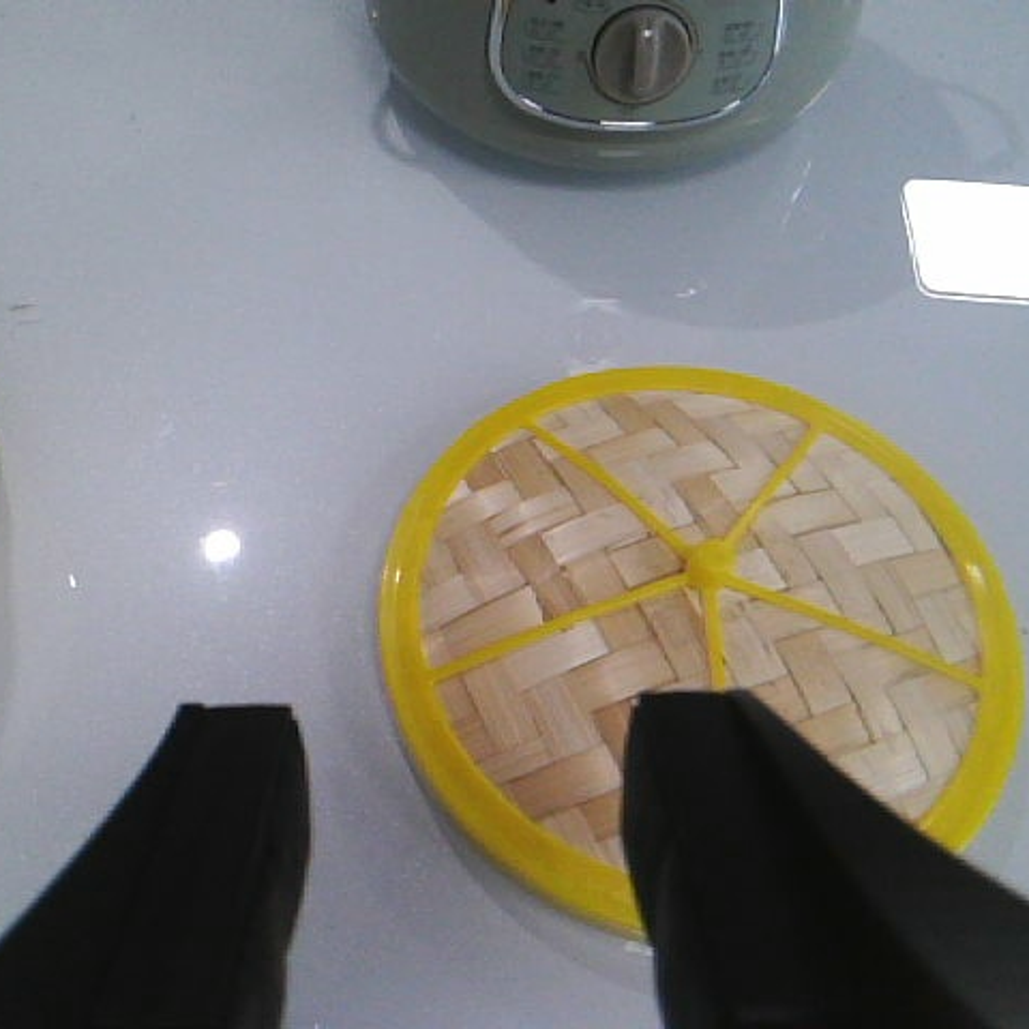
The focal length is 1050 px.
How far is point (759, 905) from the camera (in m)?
0.079
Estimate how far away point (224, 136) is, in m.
0.534
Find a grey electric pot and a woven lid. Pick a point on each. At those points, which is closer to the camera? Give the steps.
Grey electric pot: pixel (575, 84), depth ~ 44.7 cm
Woven lid: pixel (644, 530), depth ~ 36.6 cm
Comparison: 36.6 < 44.7
Closer: woven lid
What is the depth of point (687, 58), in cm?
43.5
